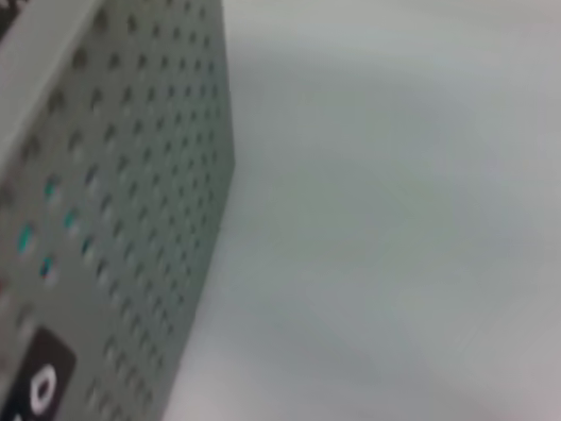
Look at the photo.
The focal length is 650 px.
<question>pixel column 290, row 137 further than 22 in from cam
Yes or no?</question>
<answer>No</answer>
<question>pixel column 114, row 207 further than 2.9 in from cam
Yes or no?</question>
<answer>Yes</answer>
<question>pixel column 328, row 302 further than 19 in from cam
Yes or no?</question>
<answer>No</answer>
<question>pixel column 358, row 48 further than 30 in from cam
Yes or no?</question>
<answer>No</answer>
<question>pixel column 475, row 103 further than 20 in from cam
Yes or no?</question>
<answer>No</answer>
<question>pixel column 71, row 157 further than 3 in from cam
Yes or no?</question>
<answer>Yes</answer>
